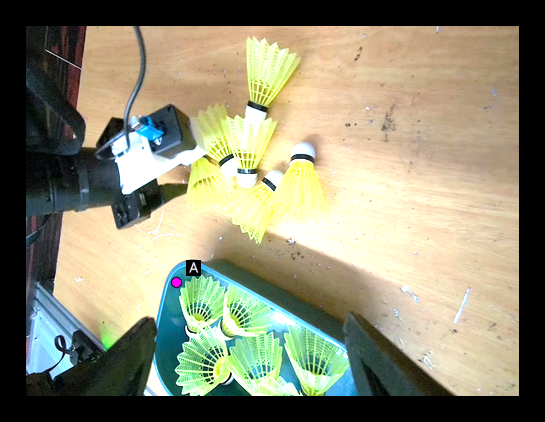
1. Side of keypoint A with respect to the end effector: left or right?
Left
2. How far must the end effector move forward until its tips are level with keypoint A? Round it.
Roughly 5 in
